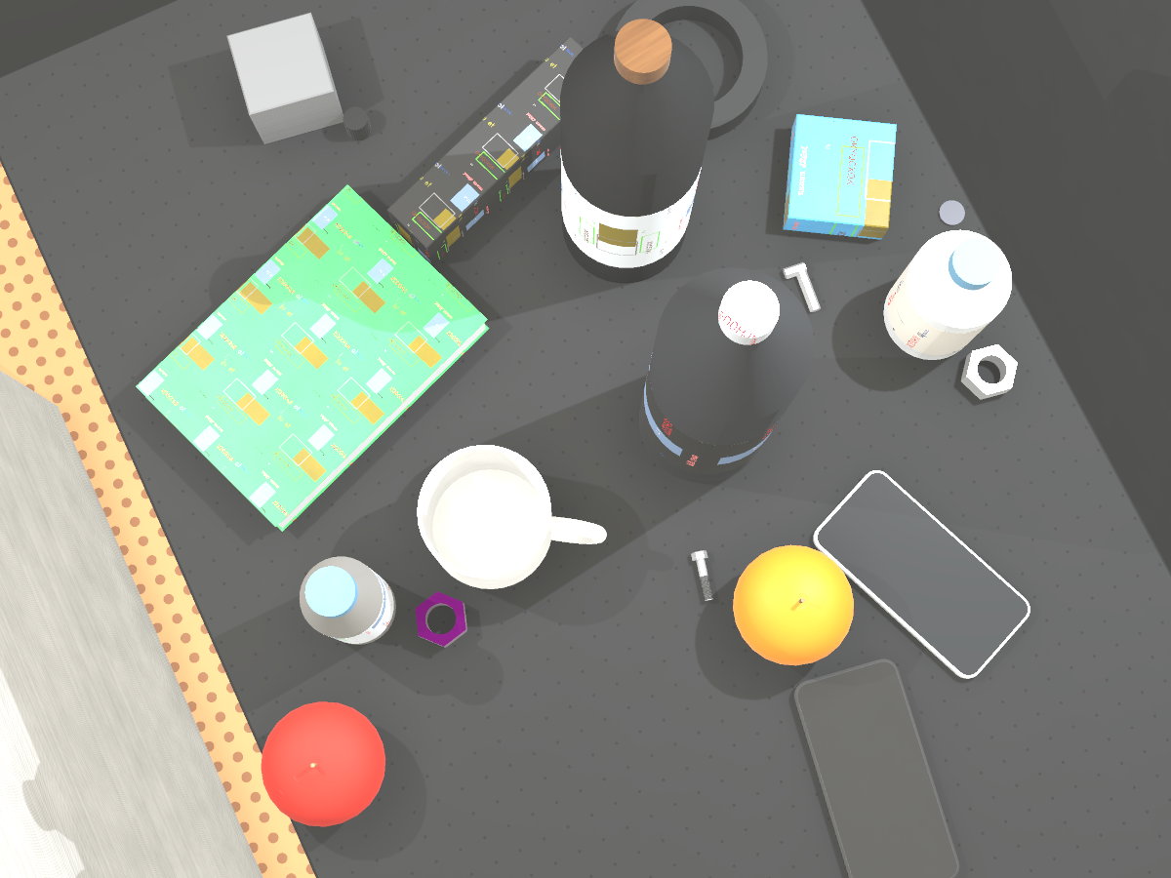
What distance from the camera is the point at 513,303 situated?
45.87 inches

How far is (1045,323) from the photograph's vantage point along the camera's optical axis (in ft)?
5.766

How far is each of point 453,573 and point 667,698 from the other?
17.2 cm

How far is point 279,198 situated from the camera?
117.7 centimetres

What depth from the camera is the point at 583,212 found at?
104.5 centimetres

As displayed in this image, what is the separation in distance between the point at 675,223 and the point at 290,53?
294mm

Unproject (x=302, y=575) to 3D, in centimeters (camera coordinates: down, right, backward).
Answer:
(9.3, -19.3, -113.2)

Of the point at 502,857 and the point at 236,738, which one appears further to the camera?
the point at 236,738

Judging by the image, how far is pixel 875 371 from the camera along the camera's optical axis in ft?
3.804

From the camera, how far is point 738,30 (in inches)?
46.29

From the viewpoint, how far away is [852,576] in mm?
1127

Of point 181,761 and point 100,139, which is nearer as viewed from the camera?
point 100,139

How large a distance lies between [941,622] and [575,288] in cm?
34.0

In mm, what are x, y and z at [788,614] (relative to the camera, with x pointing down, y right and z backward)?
(111, 129, -1059)

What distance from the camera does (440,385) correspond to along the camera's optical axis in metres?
1.155

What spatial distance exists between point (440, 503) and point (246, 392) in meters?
0.151

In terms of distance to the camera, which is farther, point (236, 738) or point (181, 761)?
point (236, 738)
